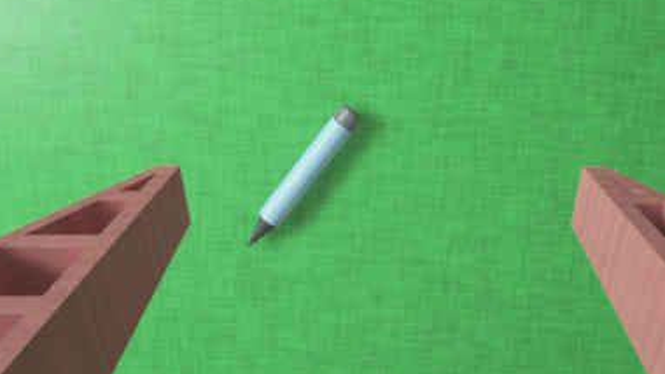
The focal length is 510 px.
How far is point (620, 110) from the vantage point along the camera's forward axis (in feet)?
0.85

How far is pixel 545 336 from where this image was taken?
0.29 meters

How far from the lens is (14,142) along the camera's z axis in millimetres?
276

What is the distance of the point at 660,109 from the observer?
0.26 meters

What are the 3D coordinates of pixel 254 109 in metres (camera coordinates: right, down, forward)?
(-0.039, -0.041, 0.266)

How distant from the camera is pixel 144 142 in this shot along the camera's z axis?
27.3 cm

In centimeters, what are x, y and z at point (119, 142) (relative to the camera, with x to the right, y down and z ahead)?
(-10.8, -2.4, 27.4)

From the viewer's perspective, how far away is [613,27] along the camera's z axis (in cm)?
24.7

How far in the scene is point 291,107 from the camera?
265 mm

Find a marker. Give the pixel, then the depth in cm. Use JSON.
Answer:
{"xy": [307, 172], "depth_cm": 26.1}

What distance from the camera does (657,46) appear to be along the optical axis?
24.9 cm
